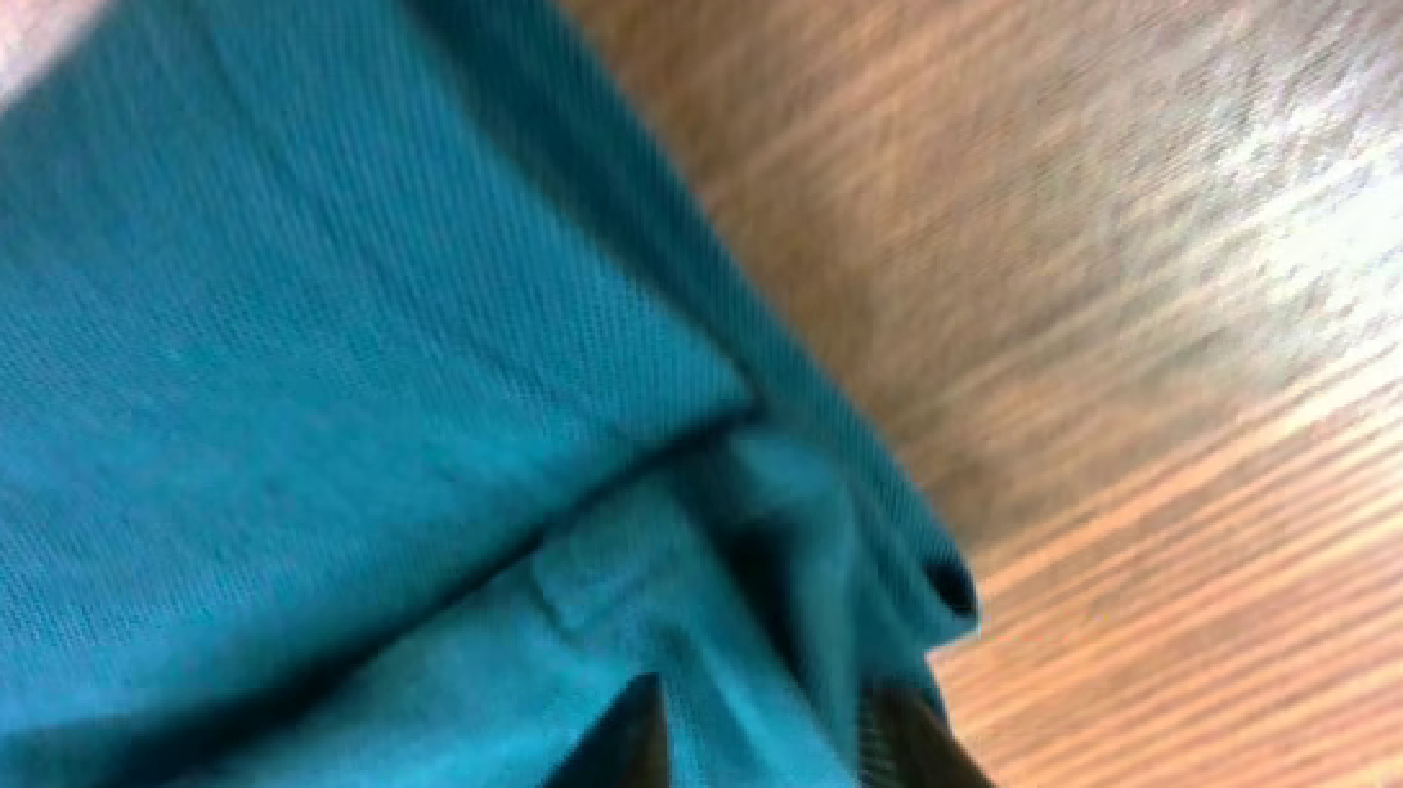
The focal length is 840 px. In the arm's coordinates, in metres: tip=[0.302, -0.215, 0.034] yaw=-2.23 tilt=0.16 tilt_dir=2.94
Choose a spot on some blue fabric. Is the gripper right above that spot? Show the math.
Blue fabric: at (426, 469)
Where the gripper would land: (767, 522)
Error right in the image ≈ -0.049 m
Error up in the image ≈ 0.008 m
Image right, in the arm's axes = (cos(yaw), sin(yaw)) = (cos(-2.23), sin(-2.23)) = (-0.612, -0.790)
Image up, in the arm's axes = (-sin(yaw), cos(yaw)) = (0.790, -0.612)
Move = error right × image right + error up × image up = -0.049 × (-0.612, -0.790) + 0.008 × (0.790, -0.612) = (0.036, 0.034) m
New position = tip + move = (0.302, -0.215) + (0.036, 0.034) = (0.338, -0.181) m
Length of the move = √(0.036² + 0.034²) = 0.050 m
Lined up (within 0.02 m)? 0.050 ≥ 0.02, so no
